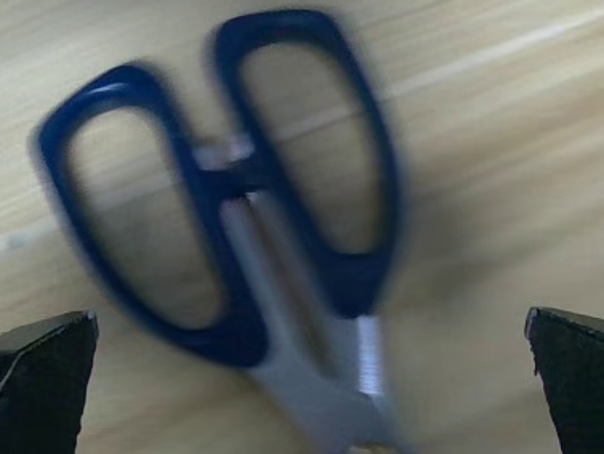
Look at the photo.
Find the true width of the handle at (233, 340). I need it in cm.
~4 centimeters
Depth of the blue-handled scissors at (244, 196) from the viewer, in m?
~0.15 meters
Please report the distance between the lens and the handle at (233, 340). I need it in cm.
~13 centimeters
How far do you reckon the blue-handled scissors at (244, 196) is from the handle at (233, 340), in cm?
~3 centimeters
